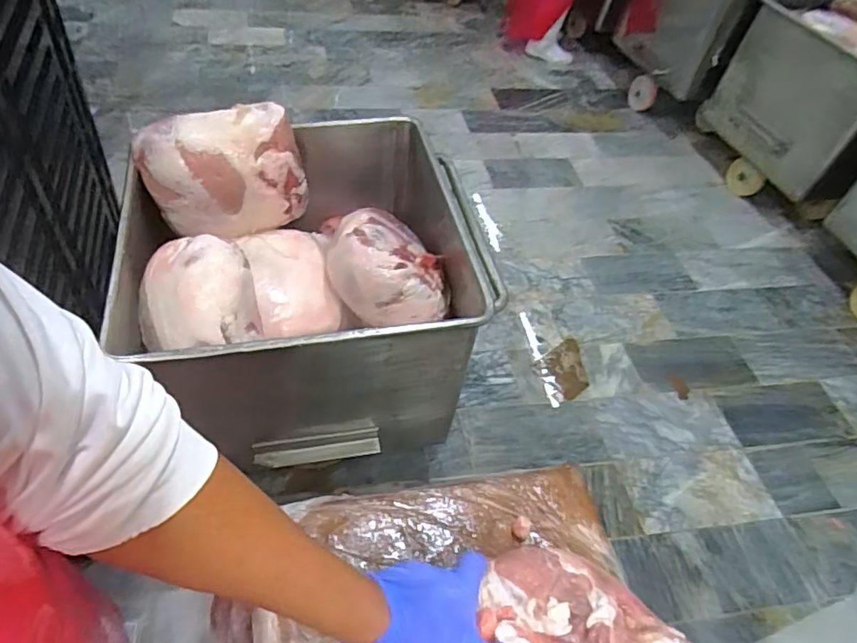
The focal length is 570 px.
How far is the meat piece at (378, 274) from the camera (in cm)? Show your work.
Opposite edges: (326, 267), (442, 268)
Real span ≈ 25.3 cm
Apparent span = √((442 − 326)² + (268 − 267)²) = 116 px
Distance from the camera = focal length × real span / apparent span = 570 × 25.3 / 116 = 124.3 cm
